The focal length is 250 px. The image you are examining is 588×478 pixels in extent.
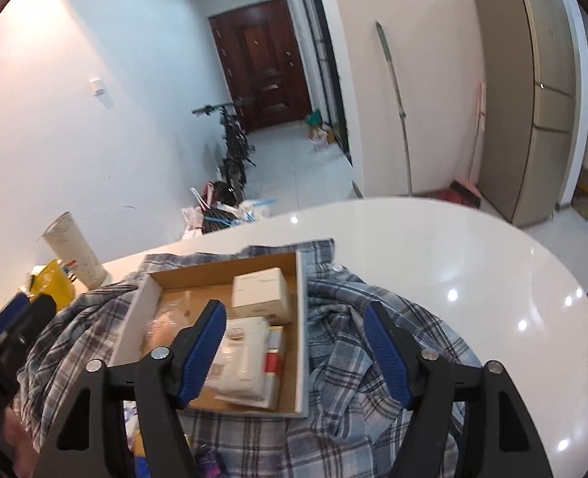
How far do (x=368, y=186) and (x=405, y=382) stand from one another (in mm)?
1518

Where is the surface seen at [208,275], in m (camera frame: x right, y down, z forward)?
(-0.117, 0.050, 0.322)

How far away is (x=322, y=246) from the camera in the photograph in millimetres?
361

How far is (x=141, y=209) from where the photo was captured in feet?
3.84

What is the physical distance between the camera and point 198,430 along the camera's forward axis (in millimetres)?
185

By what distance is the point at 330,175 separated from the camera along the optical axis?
211.7 cm

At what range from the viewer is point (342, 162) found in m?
2.27

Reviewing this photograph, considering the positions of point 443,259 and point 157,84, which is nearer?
point 443,259

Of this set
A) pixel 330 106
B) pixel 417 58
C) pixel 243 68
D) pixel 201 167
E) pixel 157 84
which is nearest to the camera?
pixel 417 58

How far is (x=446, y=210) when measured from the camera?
0.36 metres

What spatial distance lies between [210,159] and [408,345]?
2563mm

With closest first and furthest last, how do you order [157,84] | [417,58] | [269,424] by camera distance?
1. [269,424]
2. [417,58]
3. [157,84]

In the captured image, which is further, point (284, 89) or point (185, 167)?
point (284, 89)

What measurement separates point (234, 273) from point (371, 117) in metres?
1.24

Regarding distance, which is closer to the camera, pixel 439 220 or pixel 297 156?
pixel 439 220

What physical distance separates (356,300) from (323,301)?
0.140ft

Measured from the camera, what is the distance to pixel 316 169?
2.25 metres

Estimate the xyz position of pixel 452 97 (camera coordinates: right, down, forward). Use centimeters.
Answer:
(95.5, -85.2, 107.8)

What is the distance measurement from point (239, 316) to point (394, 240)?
24.2 centimetres

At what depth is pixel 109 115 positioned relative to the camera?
894 millimetres

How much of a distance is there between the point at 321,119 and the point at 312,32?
116.0cm

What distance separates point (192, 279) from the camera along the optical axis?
1.081 feet

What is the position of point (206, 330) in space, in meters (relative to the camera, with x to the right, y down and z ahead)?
(-0.035, 0.037, 0.090)
